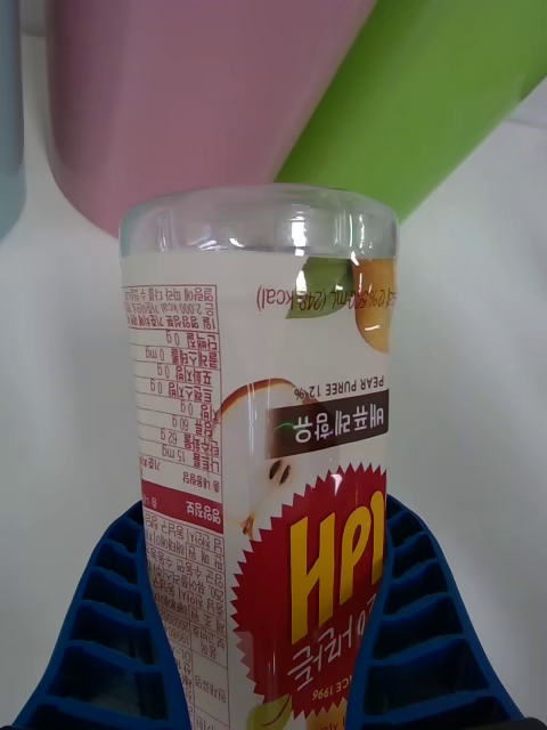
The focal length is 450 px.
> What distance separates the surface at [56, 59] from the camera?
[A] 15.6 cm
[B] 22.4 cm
B
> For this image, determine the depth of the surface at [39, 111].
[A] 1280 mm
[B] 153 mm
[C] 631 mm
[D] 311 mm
D
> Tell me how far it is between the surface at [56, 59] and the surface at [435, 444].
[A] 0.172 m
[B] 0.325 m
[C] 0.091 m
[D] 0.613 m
B
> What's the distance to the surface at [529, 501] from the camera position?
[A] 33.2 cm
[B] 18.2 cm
A
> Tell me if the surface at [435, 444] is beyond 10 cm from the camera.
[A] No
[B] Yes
B
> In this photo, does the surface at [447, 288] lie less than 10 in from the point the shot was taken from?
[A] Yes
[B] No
B
